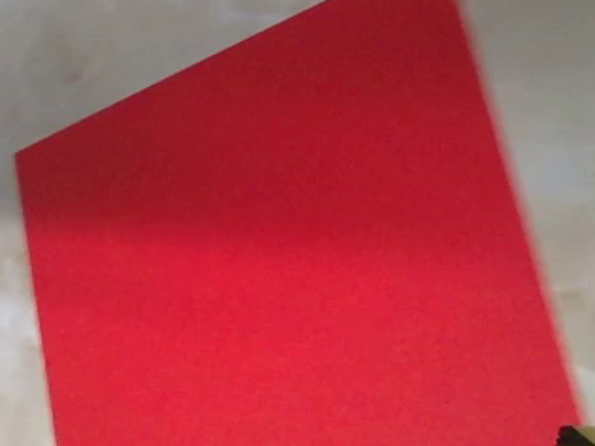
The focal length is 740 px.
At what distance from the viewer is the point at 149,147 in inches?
10.29

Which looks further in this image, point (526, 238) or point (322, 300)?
point (322, 300)

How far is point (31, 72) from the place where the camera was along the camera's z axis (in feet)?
0.967

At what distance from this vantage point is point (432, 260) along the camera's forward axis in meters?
0.208

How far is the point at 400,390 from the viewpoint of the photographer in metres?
0.211

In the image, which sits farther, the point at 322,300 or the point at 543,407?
the point at 322,300

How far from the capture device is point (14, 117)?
0.299 metres

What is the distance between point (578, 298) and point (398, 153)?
6.1cm

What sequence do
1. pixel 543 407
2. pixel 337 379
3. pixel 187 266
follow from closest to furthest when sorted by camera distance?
pixel 543 407
pixel 337 379
pixel 187 266

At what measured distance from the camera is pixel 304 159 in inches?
9.03

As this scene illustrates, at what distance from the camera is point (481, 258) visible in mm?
201

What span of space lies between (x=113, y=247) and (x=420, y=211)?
0.386 ft

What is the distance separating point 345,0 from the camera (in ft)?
0.733

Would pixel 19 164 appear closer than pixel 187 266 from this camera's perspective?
No

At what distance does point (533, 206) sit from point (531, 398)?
4.9cm

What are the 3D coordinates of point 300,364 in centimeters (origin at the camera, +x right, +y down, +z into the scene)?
(0.1, 4.3, 22.8)

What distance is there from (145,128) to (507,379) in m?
0.146

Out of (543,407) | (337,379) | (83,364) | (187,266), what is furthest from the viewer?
(83,364)

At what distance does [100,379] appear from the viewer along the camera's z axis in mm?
269

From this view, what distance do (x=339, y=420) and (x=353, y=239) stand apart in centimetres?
5.3

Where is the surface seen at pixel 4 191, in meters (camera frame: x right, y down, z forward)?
(-0.122, -0.013, 0.300)

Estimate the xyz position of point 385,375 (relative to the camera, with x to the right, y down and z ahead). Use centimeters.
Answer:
(2.4, 4.3, 21.4)

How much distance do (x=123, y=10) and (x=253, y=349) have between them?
0.440ft
